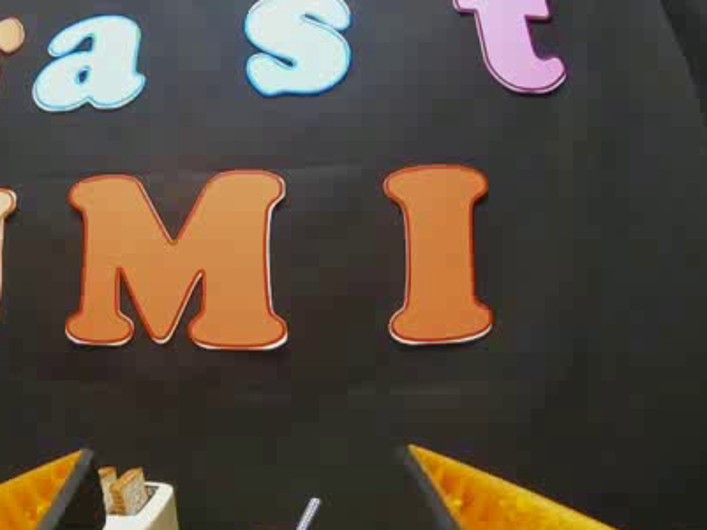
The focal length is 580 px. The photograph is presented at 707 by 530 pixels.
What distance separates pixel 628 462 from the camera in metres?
0.764

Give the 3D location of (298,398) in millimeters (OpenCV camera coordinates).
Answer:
(-68, 208, 759)

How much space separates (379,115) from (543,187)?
0.275m

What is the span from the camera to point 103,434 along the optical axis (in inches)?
28.99

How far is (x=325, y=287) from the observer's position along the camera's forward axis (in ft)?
2.569

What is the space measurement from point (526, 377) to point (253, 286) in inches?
16.14

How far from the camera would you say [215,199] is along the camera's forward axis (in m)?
0.791

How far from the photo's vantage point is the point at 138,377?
75.1 cm

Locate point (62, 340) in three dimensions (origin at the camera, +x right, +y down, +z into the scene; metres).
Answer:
(-0.415, 0.134, 0.755)

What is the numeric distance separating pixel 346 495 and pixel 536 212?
0.529m

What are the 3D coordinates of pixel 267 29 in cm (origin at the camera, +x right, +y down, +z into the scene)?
(-12.8, -43.5, 85.1)

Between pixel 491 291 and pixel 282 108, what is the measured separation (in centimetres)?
42.9

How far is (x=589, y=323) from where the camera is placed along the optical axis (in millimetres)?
795

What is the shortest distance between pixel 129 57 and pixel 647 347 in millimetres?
976

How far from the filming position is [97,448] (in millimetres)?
734

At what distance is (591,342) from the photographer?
0.790m

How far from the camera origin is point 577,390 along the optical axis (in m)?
0.778

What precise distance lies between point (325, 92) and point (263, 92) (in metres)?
0.094
